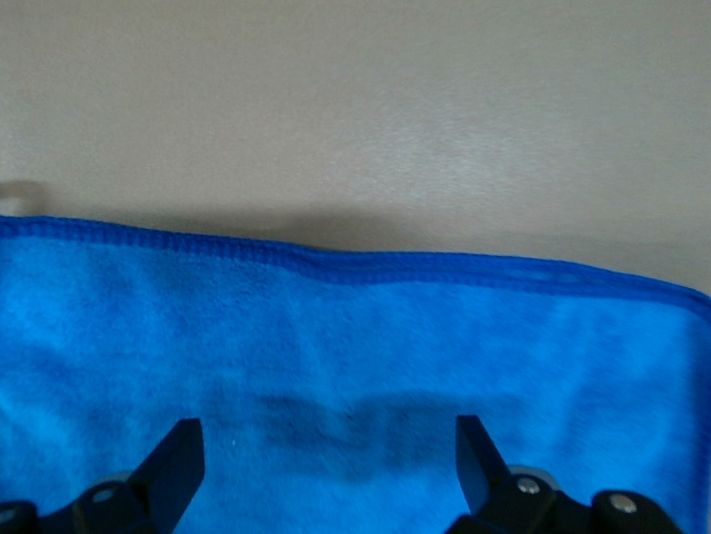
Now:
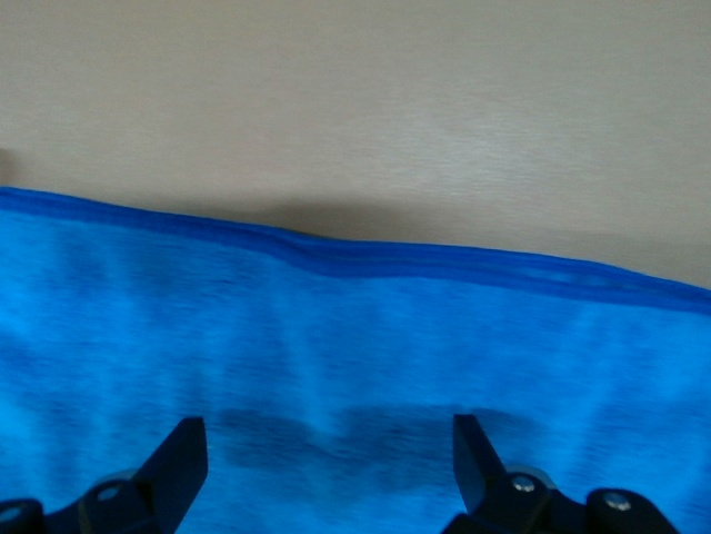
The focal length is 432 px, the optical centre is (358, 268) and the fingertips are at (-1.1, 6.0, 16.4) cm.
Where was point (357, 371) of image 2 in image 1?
[365, 366]
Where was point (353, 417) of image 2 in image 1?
[363, 408]
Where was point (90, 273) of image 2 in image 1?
[120, 290]
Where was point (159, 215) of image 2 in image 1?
[181, 236]
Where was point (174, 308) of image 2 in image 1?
[198, 319]
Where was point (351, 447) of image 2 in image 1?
[362, 435]
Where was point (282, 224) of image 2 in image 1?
[293, 239]
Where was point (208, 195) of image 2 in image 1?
[225, 216]
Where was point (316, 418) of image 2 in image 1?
[329, 410]
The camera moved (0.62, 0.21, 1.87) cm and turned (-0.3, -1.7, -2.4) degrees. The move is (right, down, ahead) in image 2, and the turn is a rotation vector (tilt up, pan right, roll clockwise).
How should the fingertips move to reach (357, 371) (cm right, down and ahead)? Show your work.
Match in image 1: (365, 366)
Lens distortion: small
Without the rotation = (365, 366) rotated by (0.3, 1.7, 2.4) degrees = (374, 364)
Parallax in x = 374 - 357 = 17 px
Pixels from centre = 374 - 358 = 16 px
Depth = (focal length * move right - pixels from centre * move ahead) / parallax = (432 * 0.62 - 16 * 1.87) / 17 = (267.84 - 29.92) / 17 = 237.92 / 17 = 14.0 cm
Right of the camera = (x - centre x) * depth / focal length = (357 - 358) * 14.0 / 432 = 0.0 cm
Down from the camera = (y - centre y) * depth / focal length = (371 - 268) * 14.0 / 432 = 3.3 cm
Offset = (right, down, depth) - fingertips = (0.0, 3.3, 14.0) - (-1.1, 6.0, 16.4) = (1.1, -2.7, -2.4) cm
Would the fingertips close on that exact spot? no
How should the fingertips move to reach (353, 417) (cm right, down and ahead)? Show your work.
Match in image 1: (363, 408)
Lens distortion: small
Without the rotation = (363, 408) rotated by (0.3, 1.7, 2.4) degrees = (370, 406)
Parallax in x = 370 - 353 = 17 px
Pixels from centre = 370 - 358 = 12 px
Depth = (focal length * move right - pixels from centre * move ahead) / parallax = (432 * 0.62 - 12 * 1.87) / 17 = (267.84 - 22.44) / 17 = 245.4 / 17 = 14.4 cm
Right of the camera = (x - centre x) * depth / focal length = (353 - 358) * 14.4 / 432 = -0.2 cm
Down from the camera = (y - centre y) * depth / focal length = (417 - 268) * 14.4 / 432 = 5.0 cm
Offset = (right, down, depth) - fingertips = (-0.2, 5.0, 14.4) - (-1.1, 6.0, 16.4) = (0.9, -1.0, -2.0) cm
Would the fingertips close on that exact spot? maybe
